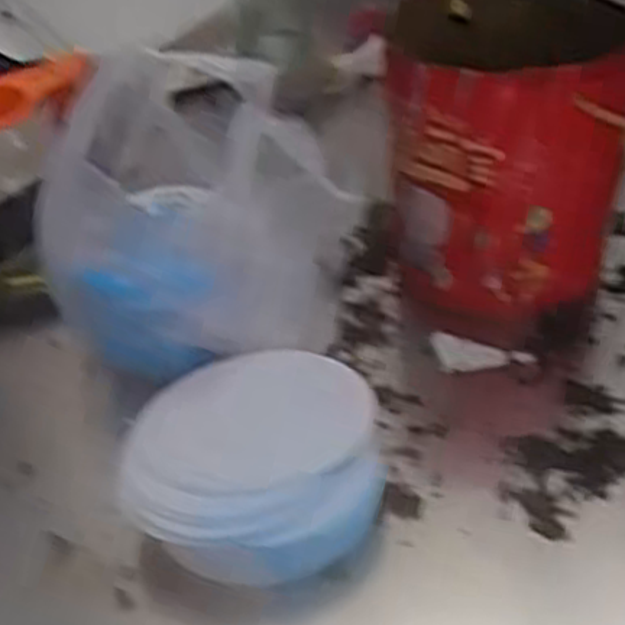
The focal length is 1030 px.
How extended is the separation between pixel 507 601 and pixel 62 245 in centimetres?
37.3

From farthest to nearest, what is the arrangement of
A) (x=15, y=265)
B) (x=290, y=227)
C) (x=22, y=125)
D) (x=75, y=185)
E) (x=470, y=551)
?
1. (x=22, y=125)
2. (x=15, y=265)
3. (x=75, y=185)
4. (x=290, y=227)
5. (x=470, y=551)

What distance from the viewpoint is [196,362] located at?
68.0 cm

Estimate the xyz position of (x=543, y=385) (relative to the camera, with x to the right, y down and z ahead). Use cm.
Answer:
(15.3, 4.7, 67.1)

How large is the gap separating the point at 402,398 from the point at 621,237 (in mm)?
248

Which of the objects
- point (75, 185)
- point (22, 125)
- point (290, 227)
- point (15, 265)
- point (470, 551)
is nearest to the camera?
point (470, 551)

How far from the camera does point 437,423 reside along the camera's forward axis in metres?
0.65

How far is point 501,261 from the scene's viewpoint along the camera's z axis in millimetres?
708

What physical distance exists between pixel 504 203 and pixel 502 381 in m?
0.12

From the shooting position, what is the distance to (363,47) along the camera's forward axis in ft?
3.25

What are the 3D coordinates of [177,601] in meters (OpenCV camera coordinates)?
(-0.074, 0.157, 0.561)

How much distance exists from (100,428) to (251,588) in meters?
0.18

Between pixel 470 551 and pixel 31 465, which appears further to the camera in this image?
pixel 31 465

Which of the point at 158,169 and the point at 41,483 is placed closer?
the point at 41,483

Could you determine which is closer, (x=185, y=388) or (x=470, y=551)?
(x=470, y=551)

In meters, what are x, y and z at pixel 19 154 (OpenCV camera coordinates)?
(-0.231, -0.123, 0.889)

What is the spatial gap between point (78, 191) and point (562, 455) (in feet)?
1.16

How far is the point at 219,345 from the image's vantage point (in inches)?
26.38

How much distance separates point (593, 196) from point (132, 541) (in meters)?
0.37

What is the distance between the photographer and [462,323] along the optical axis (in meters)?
0.73

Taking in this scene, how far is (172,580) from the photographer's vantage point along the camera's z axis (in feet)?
1.87

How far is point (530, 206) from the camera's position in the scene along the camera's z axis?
0.68 m

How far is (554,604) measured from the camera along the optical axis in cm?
52.9
